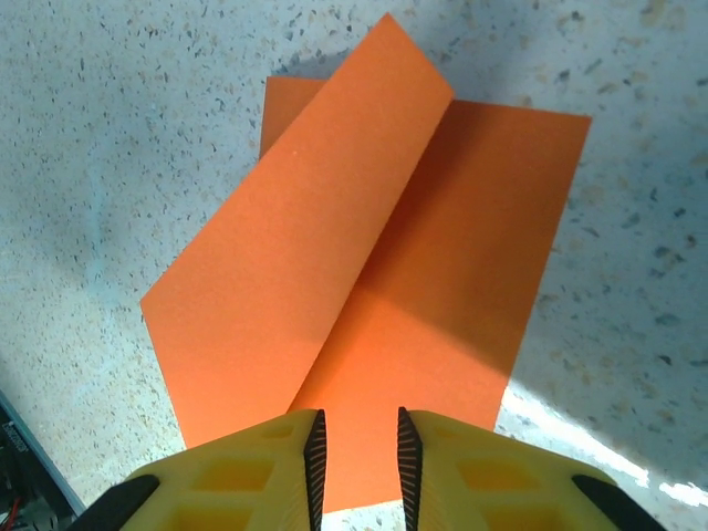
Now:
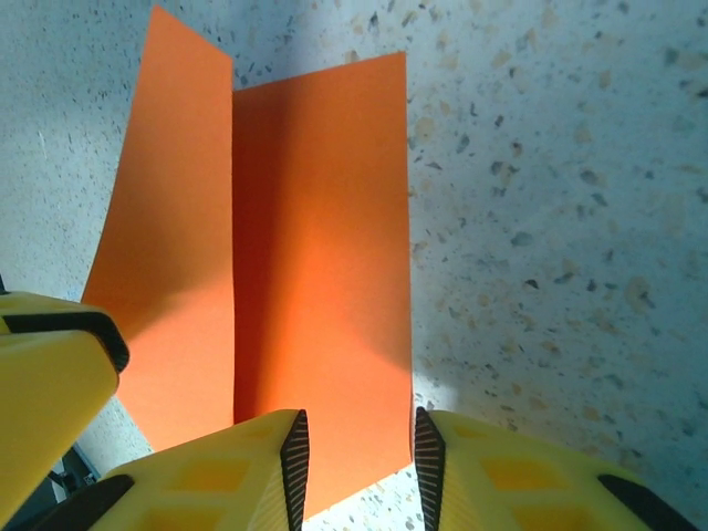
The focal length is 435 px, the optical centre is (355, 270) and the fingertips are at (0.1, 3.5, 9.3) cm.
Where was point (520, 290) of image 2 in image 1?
[650, 362]
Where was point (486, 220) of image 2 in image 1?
[633, 294]
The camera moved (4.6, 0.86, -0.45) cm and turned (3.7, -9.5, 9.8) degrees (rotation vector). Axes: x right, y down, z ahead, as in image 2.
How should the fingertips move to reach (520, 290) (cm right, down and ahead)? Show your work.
Same point in image 1: (650, 362)
Lens distortion: small
With the camera's turn undone = (650, 362) rotated by (-3.7, 9.5, -9.8) degrees = (792, 340)
Disparity in x = 792 − 520 = 272 px
Pixels from centre = 792 − 355 = 437 px
Depth = (focal length × move right − pixels from centre × move ahead) / disparity = (435 × 4.6 − 437 × (-0.45)) / 272 = (2001 − (-196.65)) / 272 = 2197.65 / 272 = 8.1 cm
Right of the camera = (x − centre x) × depth / focal length = (520 − 355) × 8.1 / 435 = 3.1 cm
Down from the camera = (y − centre y) × depth / focal length = (290 − 270) × 8.1 / 435 = 0.4 cm
Offset = (right, down, depth) − fingertips = (3.1, 0.4, 8.1) − (0.1, 3.5, 9.3) = (3.0, -3.1, -1.2) cm
Between the fingers? no
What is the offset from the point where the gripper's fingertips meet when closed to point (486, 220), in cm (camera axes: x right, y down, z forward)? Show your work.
Same point in image 1: (633, 294)
Lens distortion: small
With the camera's turn undone = (633, 294) rotated by (-3.7, 9.5, -9.8) degrees = (751, 266)
Disparity in x = 751 − 486 = 265 px
Pixels from centre = 751 − 355 = 396 px
Depth = (focal length × move right − pixels from centre × move ahead) / disparity = (435 × 4.6 − 396 × (-0.45)) / 265 = (2001 − (-178.2)) / 265 = 2179.2 / 265 = 8.2 cm
Right of the camera = (x − centre x) × depth / focal length = (486 − 355) × 8.2 / 435 = 2.5 cm
Down from the camera = (y − centre y) × depth / focal length = (220 − 270) × 8.2 / 435 = -0.9 cm
Offset = (right, down, depth) − fingertips = (2.5, -0.9, 8.2) − (0.1, 3.5, 9.3) = (2.4, -4.4, -1.1) cm
Between the fingers? no
